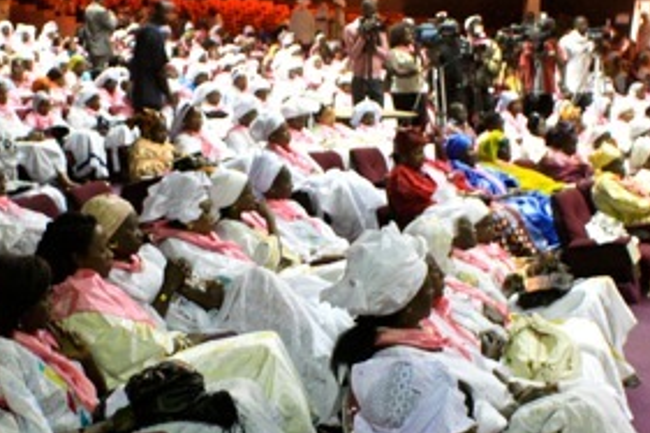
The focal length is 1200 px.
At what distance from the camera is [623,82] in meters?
14.0

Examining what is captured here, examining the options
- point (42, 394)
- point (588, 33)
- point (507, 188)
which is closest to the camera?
point (42, 394)

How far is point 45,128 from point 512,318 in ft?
20.1

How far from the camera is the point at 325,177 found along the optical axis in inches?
292

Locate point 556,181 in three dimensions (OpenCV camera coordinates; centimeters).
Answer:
(163, -24, 873)

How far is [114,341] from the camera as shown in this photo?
12.5 feet

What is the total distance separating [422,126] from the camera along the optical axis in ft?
36.8

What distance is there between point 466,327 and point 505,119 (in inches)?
279

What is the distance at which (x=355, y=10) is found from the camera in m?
22.1

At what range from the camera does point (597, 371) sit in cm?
417

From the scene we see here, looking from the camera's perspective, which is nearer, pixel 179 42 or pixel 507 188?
pixel 507 188

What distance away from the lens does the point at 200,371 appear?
368 cm

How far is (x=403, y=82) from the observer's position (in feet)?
39.2

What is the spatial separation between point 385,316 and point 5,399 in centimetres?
103

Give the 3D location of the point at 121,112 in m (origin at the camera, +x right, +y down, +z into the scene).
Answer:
(-1.98, -1.01, 11.61)

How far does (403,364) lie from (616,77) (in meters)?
12.4

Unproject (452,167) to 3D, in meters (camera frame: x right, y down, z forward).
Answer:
(0.83, -0.32, 8.02)

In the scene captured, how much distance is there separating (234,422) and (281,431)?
0.22 m

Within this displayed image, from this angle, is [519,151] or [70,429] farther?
[519,151]

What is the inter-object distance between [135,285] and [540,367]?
4.84 ft

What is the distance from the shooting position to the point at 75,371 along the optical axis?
11.4 ft

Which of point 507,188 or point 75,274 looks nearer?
point 75,274

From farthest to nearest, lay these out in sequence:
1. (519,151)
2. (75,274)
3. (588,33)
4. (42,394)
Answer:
1. (588,33)
2. (519,151)
3. (75,274)
4. (42,394)
